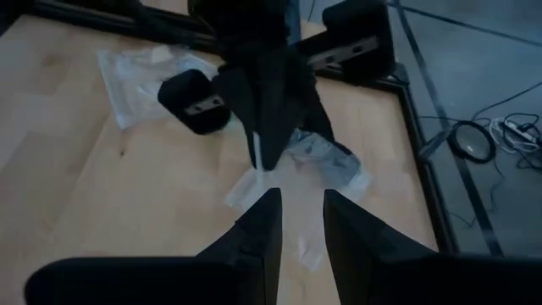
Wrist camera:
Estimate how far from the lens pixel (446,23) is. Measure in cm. The z-distance from the camera to pixel (446,23) is 245.6 centimetres.
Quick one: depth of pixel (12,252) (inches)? The distance from the camera to pixel (12,252) is 11.6 inches.
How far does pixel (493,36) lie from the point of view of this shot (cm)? The distance from the camera to pixel (493,36) is 252.8 centimetres.
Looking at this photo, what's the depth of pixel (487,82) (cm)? The estimated depth of pixel (487,82) from the camera is 208.1 centimetres.
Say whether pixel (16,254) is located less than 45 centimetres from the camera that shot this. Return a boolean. True
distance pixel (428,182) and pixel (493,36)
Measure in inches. Measured in 3D, the distance from pixel (428,182) to pixel (493,36) is 116.4 inches.
